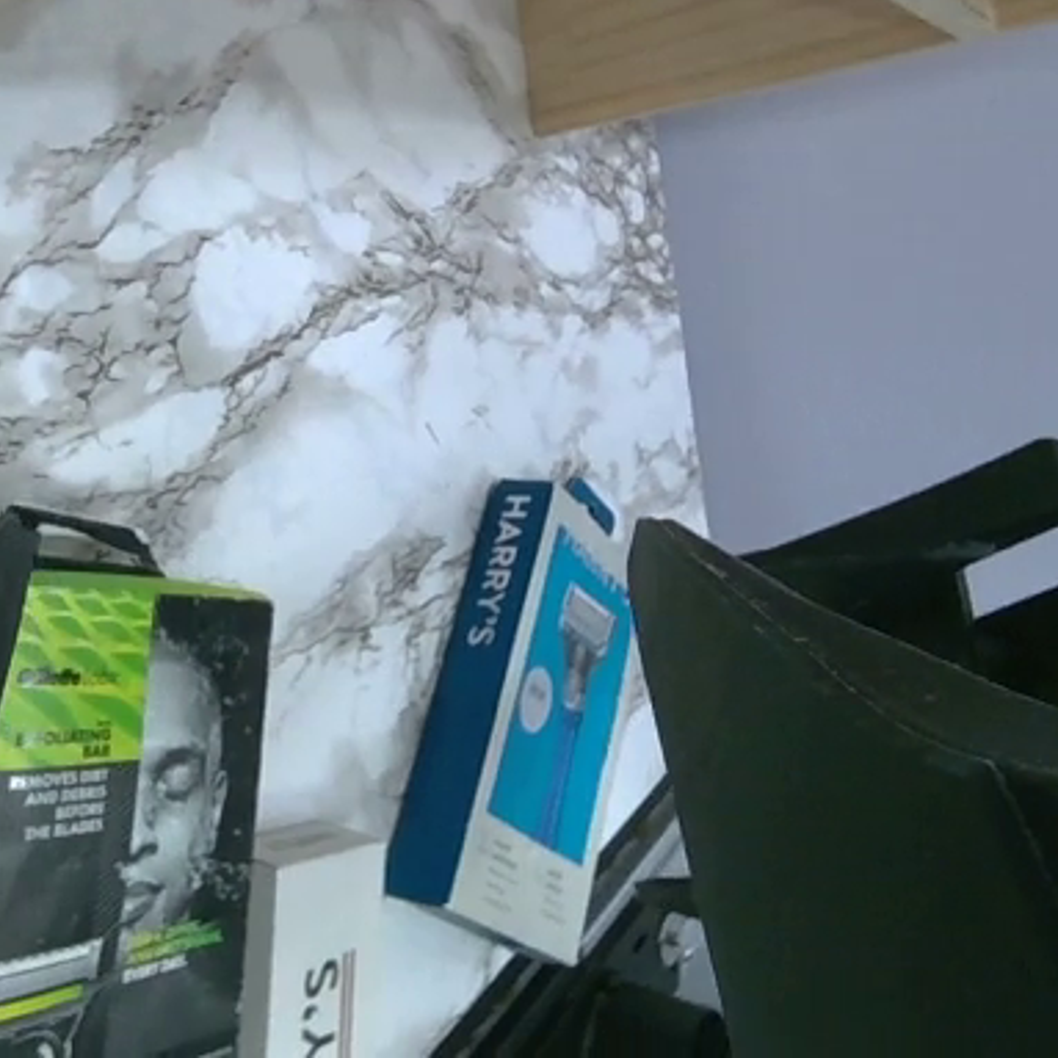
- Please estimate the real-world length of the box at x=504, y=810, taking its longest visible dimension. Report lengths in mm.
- Probably 192 millimetres.
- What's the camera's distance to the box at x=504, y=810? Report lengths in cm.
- Roughly 44.9 centimetres.
